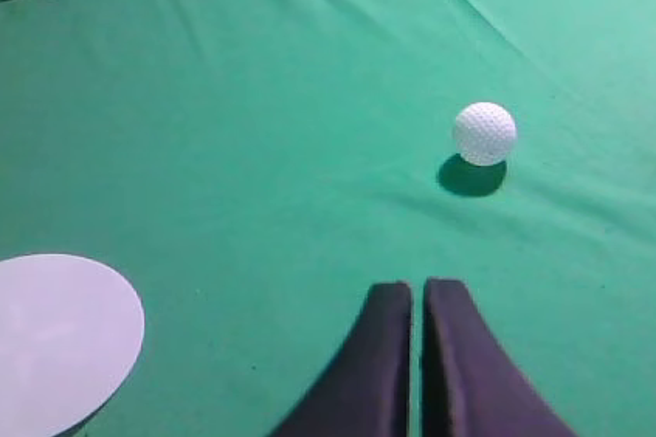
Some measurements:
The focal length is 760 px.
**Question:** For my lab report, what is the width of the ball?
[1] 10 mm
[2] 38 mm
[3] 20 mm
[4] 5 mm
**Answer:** [2] 38 mm

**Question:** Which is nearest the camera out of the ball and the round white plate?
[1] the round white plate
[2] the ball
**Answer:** [1] the round white plate

